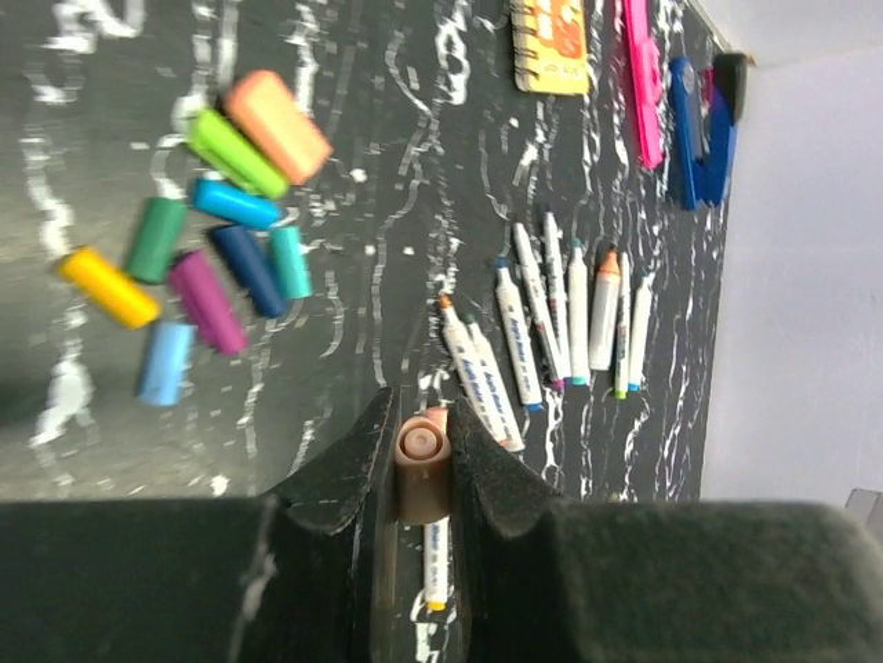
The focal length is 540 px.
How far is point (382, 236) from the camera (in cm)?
27.4
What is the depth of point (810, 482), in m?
0.66
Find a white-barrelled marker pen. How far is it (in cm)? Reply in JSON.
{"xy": [507, 290], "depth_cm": 34.3}
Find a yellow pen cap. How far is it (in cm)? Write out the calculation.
Position in the image: (84, 268)
Opposite edges: (97, 304), (122, 273)
Size in the image = sqrt((122 - 97)^2 + (304 - 273)^2) = 40 px
Physical size: about 1.3 cm
Depth = focal length * physical size / size in the image = 540 * 1.3 / 40 = 17.6 cm
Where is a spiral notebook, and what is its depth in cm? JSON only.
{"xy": [547, 26], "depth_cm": 34.2}
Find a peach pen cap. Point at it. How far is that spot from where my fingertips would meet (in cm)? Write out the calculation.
Where the fingertips would meet: pixel (425, 404), depth: about 14.9 cm
Peach pen cap: pixel (262, 107), depth: about 20.3 cm
Ahead = object depth - fingertip depth = 20.3 - 14.9 = 5.4 cm
Right of the fingertips: about -6.2 cm
Down from the fingertips: about -10.5 cm
Distance = sqrt(ahead^2 + right^2 + down^2) = sqrt(5.4^2 + (-6.2)^2 + (-10.5)^2) = 13.3 cm
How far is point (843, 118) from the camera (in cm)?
65.5
